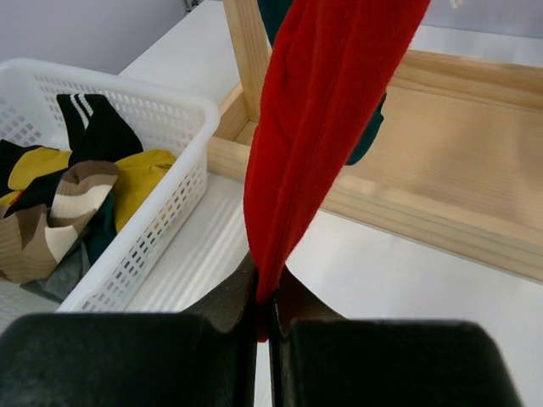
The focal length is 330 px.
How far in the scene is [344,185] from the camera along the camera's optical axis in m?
0.309

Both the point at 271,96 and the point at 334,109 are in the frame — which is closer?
the point at 334,109

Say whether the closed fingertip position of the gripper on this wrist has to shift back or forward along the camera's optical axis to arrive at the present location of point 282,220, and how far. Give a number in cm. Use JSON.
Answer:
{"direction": "back", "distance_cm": 6.1}

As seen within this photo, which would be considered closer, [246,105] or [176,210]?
[176,210]

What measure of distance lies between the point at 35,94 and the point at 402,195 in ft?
1.556

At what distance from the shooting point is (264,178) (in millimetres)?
104

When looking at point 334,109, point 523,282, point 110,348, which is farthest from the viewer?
point 523,282

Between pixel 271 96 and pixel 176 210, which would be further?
pixel 176 210

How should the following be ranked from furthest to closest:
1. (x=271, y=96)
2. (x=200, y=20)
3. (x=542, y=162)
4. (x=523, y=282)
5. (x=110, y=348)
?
(x=200, y=20) → (x=542, y=162) → (x=523, y=282) → (x=271, y=96) → (x=110, y=348)

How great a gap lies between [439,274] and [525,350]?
81 mm

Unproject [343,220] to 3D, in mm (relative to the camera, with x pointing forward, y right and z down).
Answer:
(344, 74, 14)

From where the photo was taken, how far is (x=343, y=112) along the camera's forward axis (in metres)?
0.076

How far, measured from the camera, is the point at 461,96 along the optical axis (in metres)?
0.414

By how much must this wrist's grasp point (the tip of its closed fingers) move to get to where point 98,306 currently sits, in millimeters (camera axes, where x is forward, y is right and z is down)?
(110, -132, 59)

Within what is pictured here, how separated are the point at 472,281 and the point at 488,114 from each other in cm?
22.2

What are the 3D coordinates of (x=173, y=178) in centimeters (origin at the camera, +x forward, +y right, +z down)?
(26.8, -7.9, -2.2)

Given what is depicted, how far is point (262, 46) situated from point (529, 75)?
299 mm

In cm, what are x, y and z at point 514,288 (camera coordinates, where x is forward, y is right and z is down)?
(28.2, 20.9, 7.1)

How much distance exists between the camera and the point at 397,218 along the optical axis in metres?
0.307

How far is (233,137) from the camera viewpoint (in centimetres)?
42.4

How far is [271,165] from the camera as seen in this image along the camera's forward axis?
0.102 meters

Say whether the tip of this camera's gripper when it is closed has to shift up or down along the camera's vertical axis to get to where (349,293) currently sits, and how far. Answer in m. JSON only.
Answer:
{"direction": "down", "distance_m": 0.059}

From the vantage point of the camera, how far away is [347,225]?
0.340 m

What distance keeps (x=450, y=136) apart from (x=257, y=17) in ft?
0.841

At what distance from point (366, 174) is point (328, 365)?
357 millimetres

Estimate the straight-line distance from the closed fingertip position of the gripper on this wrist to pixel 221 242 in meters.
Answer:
0.206

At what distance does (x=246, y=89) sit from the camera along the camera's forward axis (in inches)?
15.87
